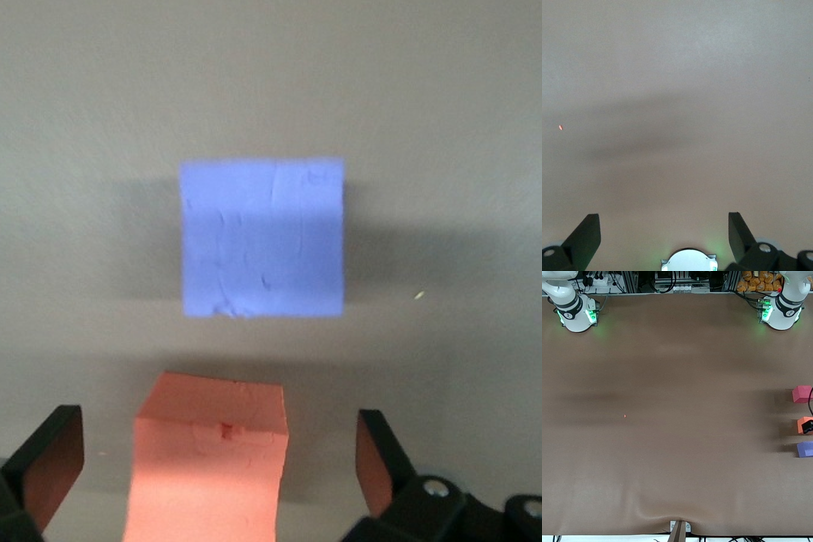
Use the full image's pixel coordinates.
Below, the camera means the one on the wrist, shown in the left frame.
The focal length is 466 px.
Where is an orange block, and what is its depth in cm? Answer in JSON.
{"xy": [211, 463], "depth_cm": 18.3}
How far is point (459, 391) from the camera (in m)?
0.242
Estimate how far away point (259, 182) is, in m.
0.173
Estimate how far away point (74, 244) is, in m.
0.235
